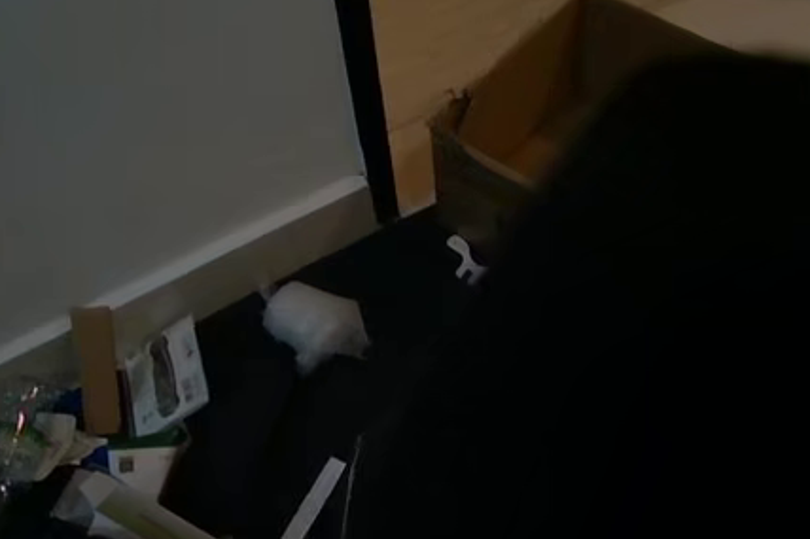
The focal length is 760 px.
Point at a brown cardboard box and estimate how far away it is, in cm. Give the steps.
Pixel: (502, 135)
Opposite edges: (437, 203), (654, 17)
Size in pixels = sqrt((654 - 437)^2 + (203 - 17)^2) = 286 px
Physical size: about 33.6 cm
Distance = focal length * physical size / size in pixels = 760 * 33.6 / 286 = 89.3 cm
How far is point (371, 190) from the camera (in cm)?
87.5
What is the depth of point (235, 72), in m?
0.664
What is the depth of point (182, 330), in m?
0.831
